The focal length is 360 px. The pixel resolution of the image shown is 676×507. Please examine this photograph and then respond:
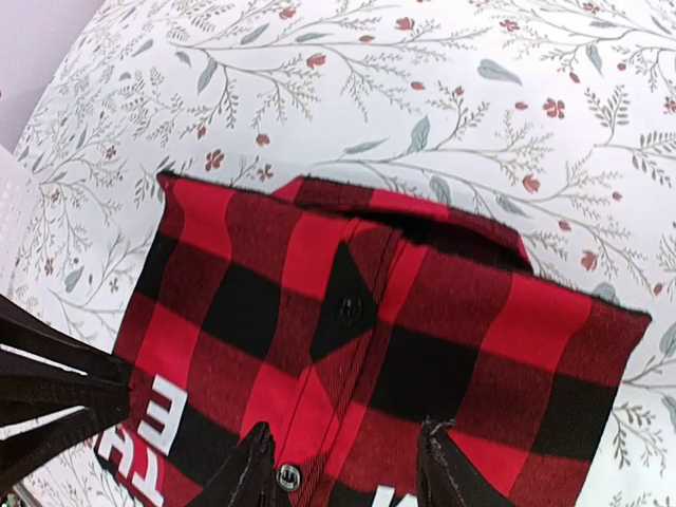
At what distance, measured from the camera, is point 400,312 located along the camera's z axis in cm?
14.8

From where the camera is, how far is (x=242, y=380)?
158 mm

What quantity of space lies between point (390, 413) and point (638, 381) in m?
0.147

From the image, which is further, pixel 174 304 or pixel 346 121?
pixel 346 121

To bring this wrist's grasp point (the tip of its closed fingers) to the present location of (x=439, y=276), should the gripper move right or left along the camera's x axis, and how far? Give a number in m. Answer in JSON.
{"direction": "right", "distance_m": 0.040}

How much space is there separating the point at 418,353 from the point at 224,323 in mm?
93

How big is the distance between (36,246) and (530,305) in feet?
1.382

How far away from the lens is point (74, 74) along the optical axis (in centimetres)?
34.4

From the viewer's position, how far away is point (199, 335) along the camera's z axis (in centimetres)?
17.0

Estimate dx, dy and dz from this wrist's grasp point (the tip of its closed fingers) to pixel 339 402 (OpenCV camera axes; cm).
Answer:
(-0.2, 1.2, 5.2)

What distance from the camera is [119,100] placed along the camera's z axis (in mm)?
294

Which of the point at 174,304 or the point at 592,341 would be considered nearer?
the point at 592,341

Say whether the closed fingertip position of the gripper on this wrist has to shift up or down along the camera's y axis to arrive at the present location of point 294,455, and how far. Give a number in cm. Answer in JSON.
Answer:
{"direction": "down", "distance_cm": 3.9}

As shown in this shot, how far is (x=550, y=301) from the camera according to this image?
13.4 cm

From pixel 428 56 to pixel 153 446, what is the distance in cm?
30.0

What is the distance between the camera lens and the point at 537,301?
13.6 cm

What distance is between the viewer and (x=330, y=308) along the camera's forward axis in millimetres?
152

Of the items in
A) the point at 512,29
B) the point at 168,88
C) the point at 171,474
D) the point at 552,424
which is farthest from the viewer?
the point at 168,88

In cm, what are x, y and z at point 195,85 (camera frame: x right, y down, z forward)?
(-12.2, -14.2, 26.7)

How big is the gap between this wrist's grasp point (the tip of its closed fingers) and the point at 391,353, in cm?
5.8

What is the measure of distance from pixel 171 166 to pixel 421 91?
0.623 ft

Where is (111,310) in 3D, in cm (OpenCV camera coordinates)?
(-17.5, 4.5, 23.6)

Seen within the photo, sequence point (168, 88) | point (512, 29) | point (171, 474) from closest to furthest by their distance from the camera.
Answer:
point (171, 474), point (512, 29), point (168, 88)

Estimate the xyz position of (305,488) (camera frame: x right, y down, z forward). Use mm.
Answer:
(-15, 107, 138)

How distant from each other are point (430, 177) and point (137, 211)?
0.215 metres

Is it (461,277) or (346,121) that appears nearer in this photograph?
(461,277)

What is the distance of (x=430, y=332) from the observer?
14.7 centimetres
